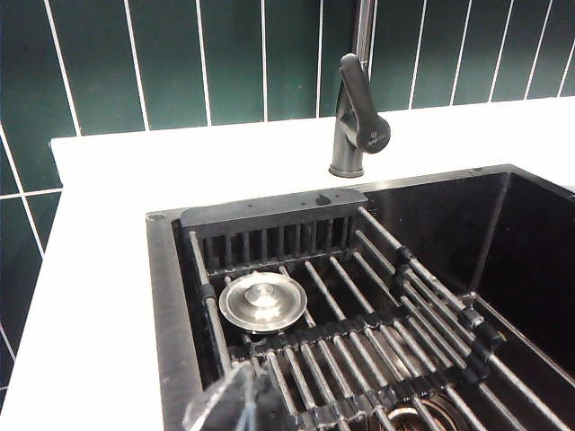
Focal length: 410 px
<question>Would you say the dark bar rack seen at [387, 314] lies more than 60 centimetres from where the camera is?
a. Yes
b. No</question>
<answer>b.</answer>
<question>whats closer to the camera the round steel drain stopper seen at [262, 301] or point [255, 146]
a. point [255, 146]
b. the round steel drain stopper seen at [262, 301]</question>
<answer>b.</answer>
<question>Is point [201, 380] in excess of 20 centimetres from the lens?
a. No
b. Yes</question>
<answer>b.</answer>
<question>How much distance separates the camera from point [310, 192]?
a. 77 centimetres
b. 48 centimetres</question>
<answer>b.</answer>
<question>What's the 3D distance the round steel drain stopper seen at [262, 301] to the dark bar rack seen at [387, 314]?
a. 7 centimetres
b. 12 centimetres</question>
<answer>b.</answer>
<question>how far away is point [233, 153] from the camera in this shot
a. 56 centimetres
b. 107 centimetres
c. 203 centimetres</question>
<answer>a.</answer>
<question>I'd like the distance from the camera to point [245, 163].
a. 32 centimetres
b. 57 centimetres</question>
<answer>b.</answer>
